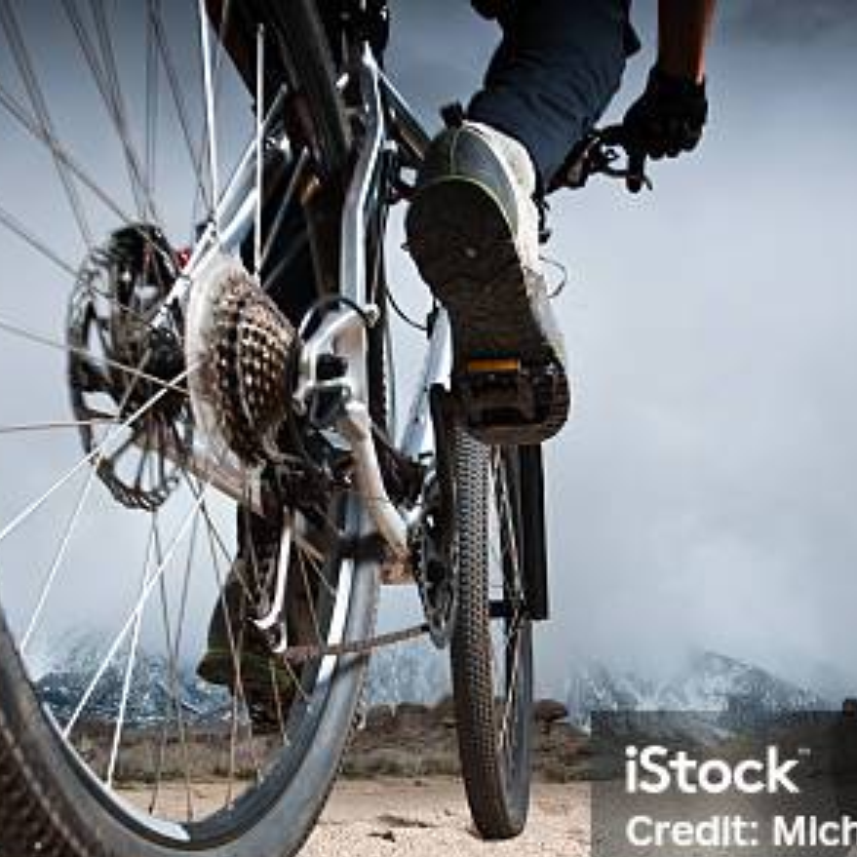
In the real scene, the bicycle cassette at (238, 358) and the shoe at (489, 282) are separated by 204 mm, point to point.
